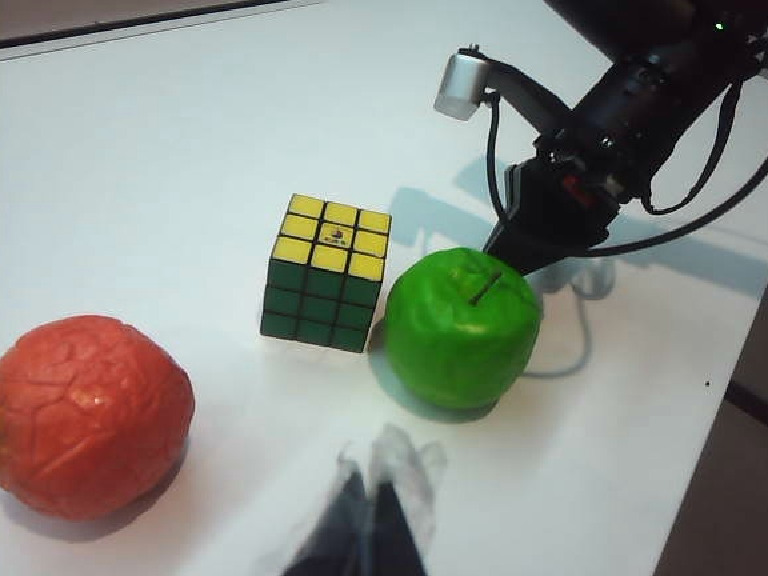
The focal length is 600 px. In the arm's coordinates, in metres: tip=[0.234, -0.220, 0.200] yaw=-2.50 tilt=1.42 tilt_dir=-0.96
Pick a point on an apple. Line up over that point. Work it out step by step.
Apple: pixel (463, 315)
Where the gripper would land: below the image
Error right in the image ≈ 0.046 m
Error up in the image ≈ 0.158 m
Image right, in the arm's axes = (cos(yaw), sin(yaw)) = (cos(-2.50), sin(-2.50)) = (-0.801, -0.598)
Image up, in the arm's axes = (-sin(yaw), cos(yaw)) = (0.598, -0.801)
Move = error right * image right + error up * image up = 0.046 * (-0.801, -0.598) + 0.158 * (0.598, -0.801) = (0.058, -0.154) m
New position = tip + move = (0.234, -0.220) + (0.058, -0.154) = (0.292, -0.374) m
Distance to move = sqrt(0.058^2 + (-0.154)^2) = 0.165 m
Lined up before moving (within 0.02 m)? 0.165 >= 0.02, so no
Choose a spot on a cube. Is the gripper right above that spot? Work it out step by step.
Cube: pixel (327, 259)
Where the gripper would land: below the image
Error right in the image ≈ -0.023 m
Error up in the image ≈ 0.187 m
Image right, in the arm's axes = (cos(yaw), sin(yaw)) = (cos(-2.50), sin(-2.50)) = (-0.801, -0.598)
Image up, in the arm's axes = (-sin(yaw), cos(yaw)) = (0.598, -0.801)
Move = error right * image right + error up * image up = -0.023 * (-0.801, -0.598) + 0.187 * (0.598, -0.801) = (0.130, -0.136) m
New position = tip + move = (0.234, -0.220) + (0.130, -0.136) = (0.364, -0.356) m
Distance to move = sqrt(0.130^2 + (-0.136)^2) = 0.188 m
Lined up (within 0.02 m)? 0.188 >= 0.02, so no
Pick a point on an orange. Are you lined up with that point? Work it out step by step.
Orange: pixel (92, 406)
Where the gripper would land: below the image
Error right in the image ≈ -0.089 m
Error up in the image ≈ 0.080 m
Image right, in the arm's axes = (cos(yaw), sin(yaw)) = (cos(-2.50), sin(-2.50)) = (-0.801, -0.598)
Image up, in the arm's axes = (-sin(yaw), cos(yaw)) = (0.598, -0.801)
Move = error right * image right + error up * image up = -0.089 * (-0.801, -0.598) + 0.080 * (0.598, -0.801) = (0.119, -0.011) m
New position = tip + move = (0.234, -0.220) + (0.119, -0.011) = (0.353, -0.231) m
Distance to move = sqrt(0.119^2 + (-0.011)^2) = 0.120 m
Lined up (within 0.02 m)? 0.120 >= 0.02, so no
